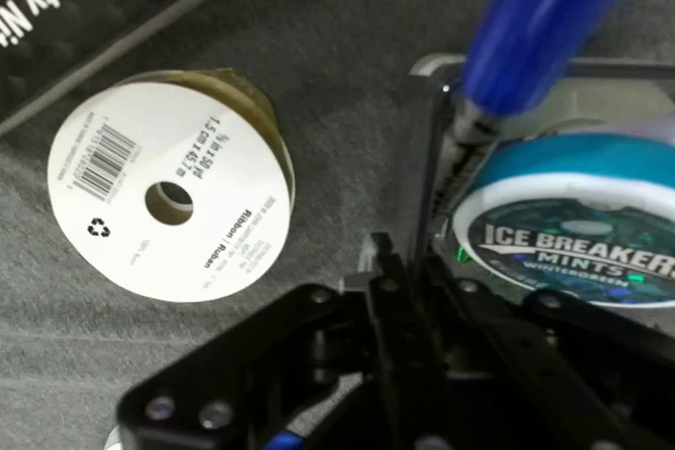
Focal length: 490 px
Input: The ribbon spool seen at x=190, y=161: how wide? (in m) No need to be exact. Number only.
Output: 0.10
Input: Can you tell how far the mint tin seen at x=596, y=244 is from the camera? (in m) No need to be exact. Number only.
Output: 0.15
